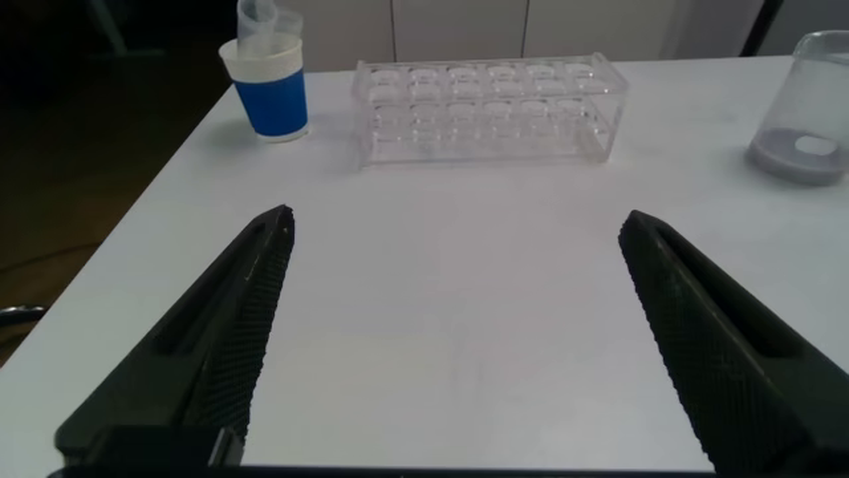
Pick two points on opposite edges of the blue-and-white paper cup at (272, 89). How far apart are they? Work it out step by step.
Physical size ≈ 6.4 cm
Edge pixels: (238, 92), (304, 87)
Apparent size = √((304 - 238)² + (92 - 87)²) = 66 px
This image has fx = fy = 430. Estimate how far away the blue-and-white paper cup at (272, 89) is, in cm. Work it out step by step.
Depth = focal length × physical size / apparent size = 430 × 6.4 / 66 = 41.7 cm
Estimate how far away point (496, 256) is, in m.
0.32
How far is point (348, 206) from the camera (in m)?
0.37
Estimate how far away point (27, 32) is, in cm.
247.5
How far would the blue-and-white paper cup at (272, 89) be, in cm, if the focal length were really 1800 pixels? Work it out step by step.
Depth = focal length × physical size / apparent size = 1800 × 6.4 / 66 = 174.5 cm
